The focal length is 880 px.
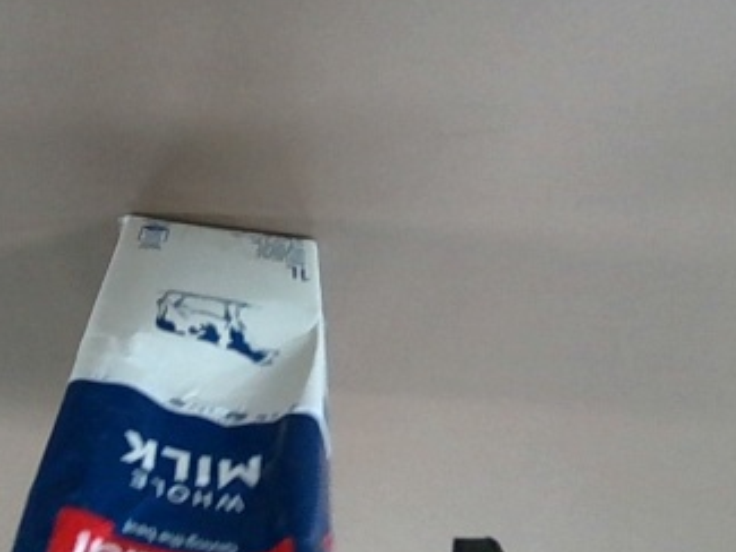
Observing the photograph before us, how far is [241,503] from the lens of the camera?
21.3 centimetres

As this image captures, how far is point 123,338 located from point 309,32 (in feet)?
0.393

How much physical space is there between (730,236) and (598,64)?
8.9 centimetres

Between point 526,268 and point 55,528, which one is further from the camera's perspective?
point 526,268

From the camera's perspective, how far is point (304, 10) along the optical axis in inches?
11.36

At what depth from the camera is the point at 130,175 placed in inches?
12.41

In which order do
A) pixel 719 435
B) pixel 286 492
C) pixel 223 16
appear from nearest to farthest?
1. pixel 286 492
2. pixel 223 16
3. pixel 719 435

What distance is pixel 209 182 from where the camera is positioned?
0.319 m

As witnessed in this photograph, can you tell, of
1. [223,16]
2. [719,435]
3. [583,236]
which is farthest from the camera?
[719,435]

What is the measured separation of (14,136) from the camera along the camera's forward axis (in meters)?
0.304

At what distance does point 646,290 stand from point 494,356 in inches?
2.51

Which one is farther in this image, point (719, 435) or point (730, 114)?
point (719, 435)

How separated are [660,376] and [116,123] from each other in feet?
0.793

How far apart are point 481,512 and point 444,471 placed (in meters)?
0.031

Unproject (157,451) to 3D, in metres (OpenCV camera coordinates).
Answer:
(-0.054, 0.045, 0.220)

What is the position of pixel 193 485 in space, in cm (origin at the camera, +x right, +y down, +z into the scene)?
(-4.3, 5.2, 21.5)

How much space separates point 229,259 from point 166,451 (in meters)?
0.101

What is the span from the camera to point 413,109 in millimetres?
310

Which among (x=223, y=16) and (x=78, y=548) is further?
(x=223, y=16)

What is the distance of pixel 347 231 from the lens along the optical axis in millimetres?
334

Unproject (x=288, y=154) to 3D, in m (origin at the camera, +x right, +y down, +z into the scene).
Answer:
(-0.029, -0.044, 0.316)

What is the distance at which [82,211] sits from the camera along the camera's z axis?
322 millimetres

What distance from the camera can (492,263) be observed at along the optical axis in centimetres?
34.6
